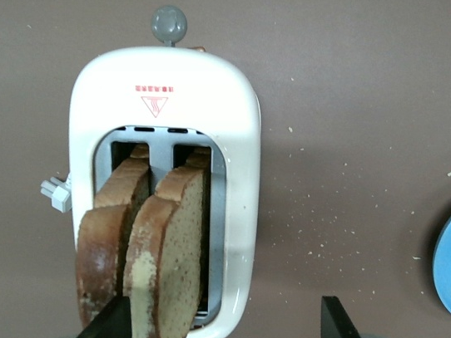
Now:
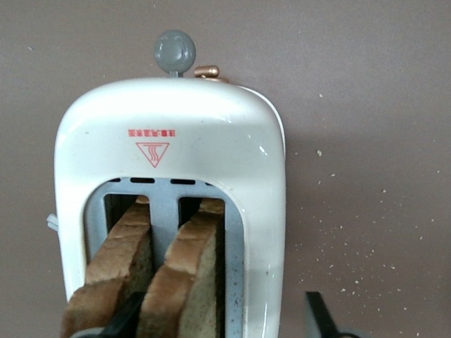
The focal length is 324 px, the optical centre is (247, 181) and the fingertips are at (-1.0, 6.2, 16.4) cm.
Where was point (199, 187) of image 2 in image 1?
[191, 135]
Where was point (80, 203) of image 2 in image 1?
[90, 147]
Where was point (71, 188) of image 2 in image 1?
[84, 133]
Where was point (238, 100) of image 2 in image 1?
[224, 65]
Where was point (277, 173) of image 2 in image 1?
[254, 125]
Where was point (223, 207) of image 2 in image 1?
[210, 153]
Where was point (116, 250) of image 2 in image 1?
[119, 185]
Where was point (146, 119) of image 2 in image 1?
[149, 77]
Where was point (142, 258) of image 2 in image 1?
[140, 197]
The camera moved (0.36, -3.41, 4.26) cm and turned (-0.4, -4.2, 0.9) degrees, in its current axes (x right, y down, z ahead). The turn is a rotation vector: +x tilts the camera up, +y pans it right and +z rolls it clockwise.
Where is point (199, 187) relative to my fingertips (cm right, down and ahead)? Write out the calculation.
Match in image 1: (191, 135)
Lens distortion: small
With the camera's turn undone = (191, 135) rotated by (0.4, 4.2, -0.9) degrees = (214, 134)
Parallax in y = 134 - 187 = -53 px
Pixels from centre = 134 - 181 = -47 px
Depth = (focal length × move down - pixels from centre × move ahead) / parallax = (324 × (-3.41) - (-47) × 4.26) / (-53) = (-1104.84 - (-200.22)) / (-53) = -904.62 / (-53) = 17.1 cm
Right of the camera = (x - centre x) × depth / focal length = (199 - 247) × 17.1 / 324 = -2.5 cm
Down from the camera = (y - centre y) × depth / focal length = (187 - 181) × 17.1 / 324 = 0.3 cm
From the fingertips = (right, down, depth) - fingertips = (-2.5, 0.3, 17.1) - (-1.0, 6.2, 16.4) = (-1.5, -5.9, 0.7) cm
Would the fingertips close on that exact spot? no
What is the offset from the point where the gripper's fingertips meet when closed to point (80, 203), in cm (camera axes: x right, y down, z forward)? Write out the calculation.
Match in image 1: (90, 147)
Lens distortion: small
With the camera's turn undone = (90, 147) rotated by (0.4, 4.2, -0.9) degrees = (118, 148)
Parallax in y = 148 - 203 = -55 px
Pixels from centre = 148 - 181 = -33 px
Depth = (focal length × move down - pixels from centre × move ahead) / parallax = (324 × (-3.41) - (-33) × 4.26) / (-55) = (-1104.84 - (-140.58)) / (-55) = -964.26 / (-55) = 17.5 cm
Right of the camera = (x - centre x) × depth / focal length = (80 - 247) × 17.5 / 324 = -9.0 cm
Down from the camera = (y - centre y) × depth / focal length = (203 - 181) × 17.5 / 324 = 1.2 cm
From the fingertips = (right, down, depth) - fingertips = (-9.0, 1.2, 17.5) - (-1.0, 6.2, 16.4) = (-8.0, -5.0, 1.1) cm
Would the fingertips close on that exact spot? no
